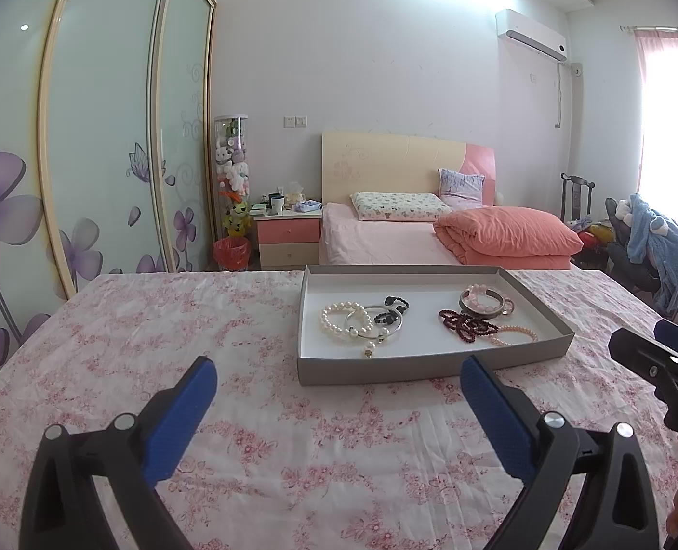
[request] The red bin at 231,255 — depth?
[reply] Close to 190 centimetres.
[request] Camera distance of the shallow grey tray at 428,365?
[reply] Roughly 26 centimetres from the viewpoint.
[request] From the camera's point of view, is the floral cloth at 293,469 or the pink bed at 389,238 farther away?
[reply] It's the pink bed.
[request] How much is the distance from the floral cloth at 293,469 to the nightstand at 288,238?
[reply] Looks like 191 centimetres.
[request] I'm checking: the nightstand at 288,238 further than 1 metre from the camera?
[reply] yes
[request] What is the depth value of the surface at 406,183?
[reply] It's about 221 centimetres away.
